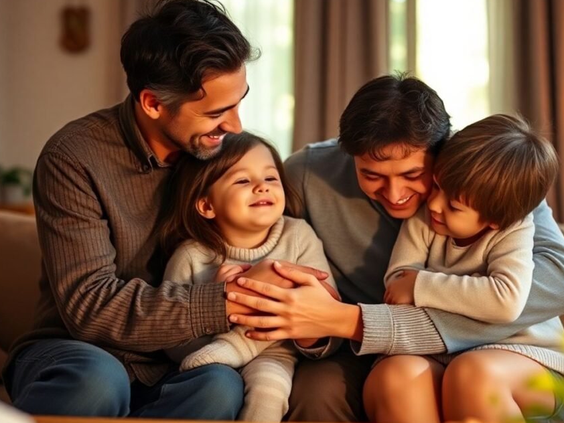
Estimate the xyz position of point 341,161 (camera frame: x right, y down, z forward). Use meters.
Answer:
(0.16, -0.14, 2.04)

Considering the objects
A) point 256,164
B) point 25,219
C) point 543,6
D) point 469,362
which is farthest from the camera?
point 543,6

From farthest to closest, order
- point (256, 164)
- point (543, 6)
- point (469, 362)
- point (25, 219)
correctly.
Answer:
point (543, 6) → point (25, 219) → point (256, 164) → point (469, 362)

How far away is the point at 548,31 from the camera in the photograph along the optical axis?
15.1 ft

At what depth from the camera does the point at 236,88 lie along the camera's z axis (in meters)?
1.78

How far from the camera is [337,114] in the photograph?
4.73m

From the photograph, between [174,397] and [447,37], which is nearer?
[174,397]

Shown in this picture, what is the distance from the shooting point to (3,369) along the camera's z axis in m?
1.79

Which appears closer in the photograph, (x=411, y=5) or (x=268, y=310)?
(x=268, y=310)

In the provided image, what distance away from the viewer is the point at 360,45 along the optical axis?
186 inches

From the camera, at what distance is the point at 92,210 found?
1713 millimetres

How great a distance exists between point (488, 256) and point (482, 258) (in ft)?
0.05

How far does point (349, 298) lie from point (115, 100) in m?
3.48

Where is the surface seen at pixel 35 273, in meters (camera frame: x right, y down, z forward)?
(-0.72, 0.18, 2.19)

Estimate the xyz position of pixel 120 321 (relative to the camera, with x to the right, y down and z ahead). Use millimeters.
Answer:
(-348, 237, 1628)

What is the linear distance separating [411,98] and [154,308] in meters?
0.75

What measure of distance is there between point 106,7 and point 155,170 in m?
3.61

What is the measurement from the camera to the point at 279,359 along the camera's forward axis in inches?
68.3

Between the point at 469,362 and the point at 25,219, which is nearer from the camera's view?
the point at 469,362

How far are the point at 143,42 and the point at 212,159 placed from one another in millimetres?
323

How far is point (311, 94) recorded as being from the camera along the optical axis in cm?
478

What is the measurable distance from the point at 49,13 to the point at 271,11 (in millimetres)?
1551

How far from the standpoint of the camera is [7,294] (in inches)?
85.8
